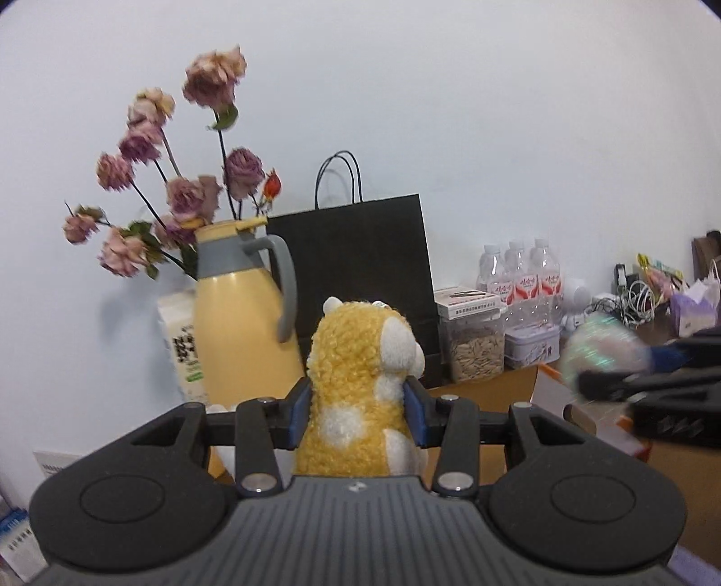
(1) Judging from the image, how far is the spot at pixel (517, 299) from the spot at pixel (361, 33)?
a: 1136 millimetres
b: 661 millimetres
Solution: b
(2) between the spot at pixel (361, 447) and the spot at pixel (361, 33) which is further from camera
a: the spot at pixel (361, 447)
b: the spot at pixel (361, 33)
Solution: b
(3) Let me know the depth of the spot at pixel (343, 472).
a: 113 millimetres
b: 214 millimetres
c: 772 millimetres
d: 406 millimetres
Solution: a
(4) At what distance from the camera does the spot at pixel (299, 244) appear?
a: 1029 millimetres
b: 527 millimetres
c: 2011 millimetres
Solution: b
